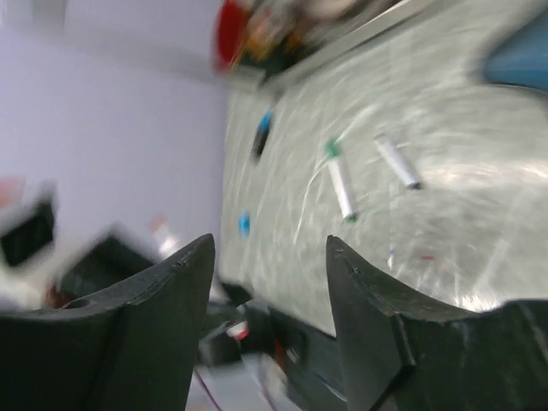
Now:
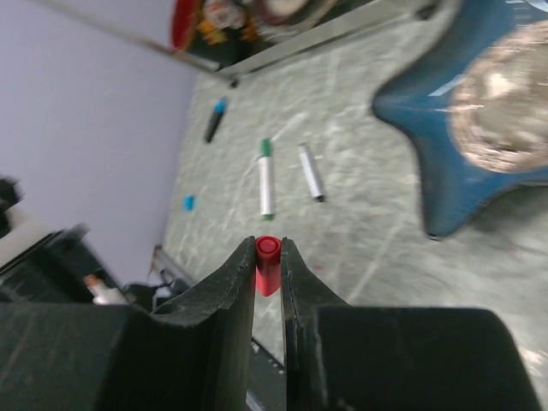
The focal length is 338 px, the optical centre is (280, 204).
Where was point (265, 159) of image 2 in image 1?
[335, 160]
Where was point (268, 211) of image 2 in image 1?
[350, 211]
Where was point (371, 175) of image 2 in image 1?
[475, 149]
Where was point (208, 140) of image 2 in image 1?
[257, 157]
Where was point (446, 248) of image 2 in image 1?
out of view
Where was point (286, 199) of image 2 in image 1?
[370, 195]
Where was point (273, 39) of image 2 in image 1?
[325, 40]
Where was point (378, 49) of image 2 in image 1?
[453, 23]
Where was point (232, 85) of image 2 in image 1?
[275, 98]
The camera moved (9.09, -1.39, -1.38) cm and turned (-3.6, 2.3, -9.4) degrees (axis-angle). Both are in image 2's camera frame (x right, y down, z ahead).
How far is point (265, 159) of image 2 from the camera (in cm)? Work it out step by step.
Same point in image 1: (335, 160)
Lens distortion: small
Without the rotation = (335, 160) rotated by (3.6, -2.3, 9.4) degrees = (330, 147)
Parallax in x = 330 − 265 = 65 px
Pixels from centre = 330 − 280 = 50 px
Depth = (focal length × move right − pixels from centre × move ahead) ÷ parallax = (338 × 9.09 − 50 × (-1.38)) ÷ 65 = (3072.42 − (-69)) ÷ 65 = 3141.42 ÷ 65 = 48.3 cm
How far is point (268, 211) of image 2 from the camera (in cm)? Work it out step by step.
Same point in image 1: (350, 211)
Lens distortion: small
Without the rotation = (350, 211) rotated by (3.6, -2.3, 9.4) degrees = (336, 200)
Parallax in x = 336 − 268 = 68 px
Pixels from centre = 336 − 280 = 56 px
Depth = (focal length × move right − pixels from centre × move ahead) ÷ parallax = (338 × 9.09 − 56 × (-1.38)) ÷ 68 = (3072.42 − (-77.28)) ÷ 68 = 3149.7 ÷ 68 = 46.3 cm
